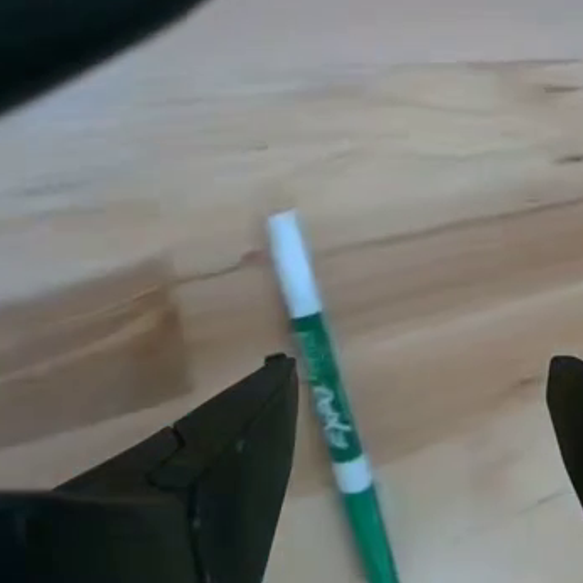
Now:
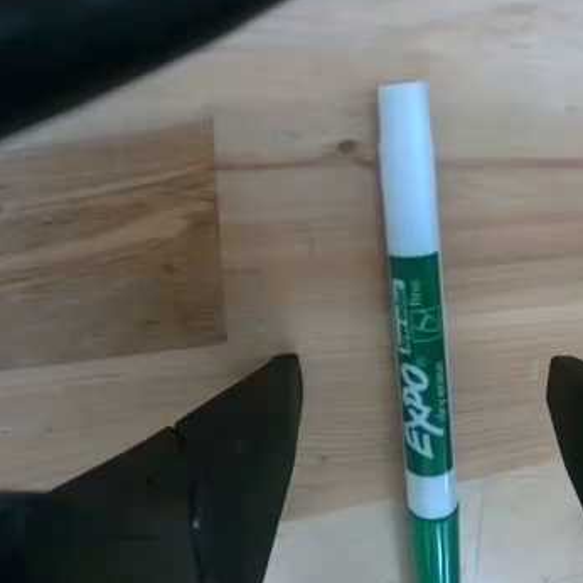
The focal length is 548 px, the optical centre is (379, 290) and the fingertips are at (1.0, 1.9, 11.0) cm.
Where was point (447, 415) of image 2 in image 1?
[351, 416]
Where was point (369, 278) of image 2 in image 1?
[278, 336]
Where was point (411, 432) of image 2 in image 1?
[329, 433]
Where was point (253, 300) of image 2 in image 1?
[205, 362]
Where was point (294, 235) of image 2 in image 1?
[227, 316]
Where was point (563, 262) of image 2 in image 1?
[405, 303]
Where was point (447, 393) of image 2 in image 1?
[347, 401]
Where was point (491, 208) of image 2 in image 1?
[349, 276]
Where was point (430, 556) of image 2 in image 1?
[357, 519]
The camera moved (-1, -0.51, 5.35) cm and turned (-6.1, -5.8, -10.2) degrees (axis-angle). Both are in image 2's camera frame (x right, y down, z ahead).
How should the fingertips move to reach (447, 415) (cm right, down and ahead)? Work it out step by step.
Same point in image 1: (351, 416)
Lens distortion: small
Without the rotation = (351, 416) rotated by (6.1, 5.8, 10.2) degrees = (390, 354)
Shift in y = 354 - 415 = -61 px
Pixels from centre = 354 - 290 = 64 px
Depth = (focal length * move down - pixels from centre * move ahead) / shift = (548 * (-0.51) - 64 * 5.35) / (-61) = (-279.48 - 342.4) / (-61) = -621.88 / (-61) = 10.2 cm
Right of the camera = (x - centre x) * depth / focal length = (447 - 379) * 10.2 / 548 = 1.3 cm
Down from the camera = (y - centre y) * depth / focal length = (415 - 290) * 10.2 / 548 = 2.3 cm
Offset = (right, down, depth) - fingertips = (1.3, 2.3, 10.2) - (1.0, 1.9, 11.0) = (0.3, 0.4, -0.8) cm
Is that point where the fingertips would close? yes
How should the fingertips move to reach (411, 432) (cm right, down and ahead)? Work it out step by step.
Same point in image 1: (329, 433)
Lens distortion: small
Without the rotation = (329, 433) rotated by (6.1, 5.8, 10.2) degrees = (366, 366)
Shift in y = 366 - 432 = -66 px
Pixels from centre = 366 - 290 = 76 px
Depth = (focal length * move down - pixels from centre * move ahead) / shift = (548 * (-0.51) - 76 * 5.35) / (-66) = (-279.48 - 406.6) / (-66) = -686.08 / (-66) = 10.4 cm
Right of the camera = (x - centre x) * depth / focal length = (411 - 379) * 10.4 / 548 = 0.6 cm
Down from the camera = (y - centre y) * depth / focal length = (432 - 290) * 10.4 / 548 = 2.7 cm
Offset = (right, down, depth) - fingertips = (0.6, 2.7, 10.4) - (1.0, 1.9, 11.0) = (-0.4, 0.8, -0.6) cm
Is that point where the fingertips would close? yes
